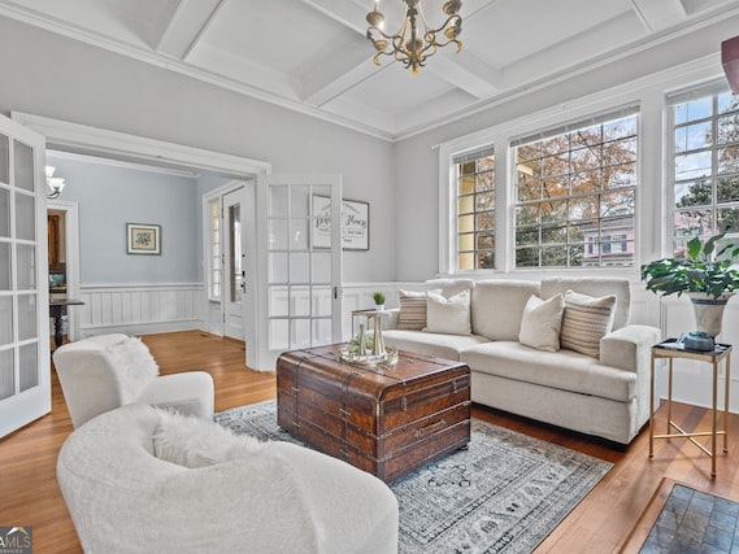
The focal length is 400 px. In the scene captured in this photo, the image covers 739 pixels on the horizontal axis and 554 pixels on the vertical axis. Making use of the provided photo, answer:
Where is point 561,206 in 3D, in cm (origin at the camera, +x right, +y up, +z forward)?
(183, 67, 381)

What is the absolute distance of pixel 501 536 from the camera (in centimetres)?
156

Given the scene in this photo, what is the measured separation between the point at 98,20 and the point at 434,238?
3.72 metres

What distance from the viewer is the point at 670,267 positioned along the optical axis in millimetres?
2285

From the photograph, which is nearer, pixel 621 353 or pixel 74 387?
pixel 74 387

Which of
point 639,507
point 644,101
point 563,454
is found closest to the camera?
point 639,507

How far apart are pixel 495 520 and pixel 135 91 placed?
3918 millimetres

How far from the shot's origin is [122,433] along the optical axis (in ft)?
2.46

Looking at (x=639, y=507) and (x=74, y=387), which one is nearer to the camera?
(x=74, y=387)

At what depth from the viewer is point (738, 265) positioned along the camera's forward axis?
9.23 feet

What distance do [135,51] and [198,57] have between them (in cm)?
48

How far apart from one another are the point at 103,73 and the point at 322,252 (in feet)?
7.85

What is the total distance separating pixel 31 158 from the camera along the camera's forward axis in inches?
110

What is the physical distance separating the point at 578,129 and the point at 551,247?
3.60ft

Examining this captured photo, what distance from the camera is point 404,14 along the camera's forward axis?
9.70 feet

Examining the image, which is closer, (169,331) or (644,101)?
(644,101)

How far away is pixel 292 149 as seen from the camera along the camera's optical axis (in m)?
4.33

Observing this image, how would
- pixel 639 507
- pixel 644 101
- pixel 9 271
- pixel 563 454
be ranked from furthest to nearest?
pixel 644 101 > pixel 9 271 > pixel 563 454 > pixel 639 507

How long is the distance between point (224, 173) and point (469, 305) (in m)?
2.69

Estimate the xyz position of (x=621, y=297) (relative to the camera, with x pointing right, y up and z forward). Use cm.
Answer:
(182, -15, 290)

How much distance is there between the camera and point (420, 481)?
1.95m

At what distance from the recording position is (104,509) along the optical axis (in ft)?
1.84

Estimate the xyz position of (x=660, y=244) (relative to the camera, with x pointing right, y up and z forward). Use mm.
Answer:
(2280, 256, 3149)
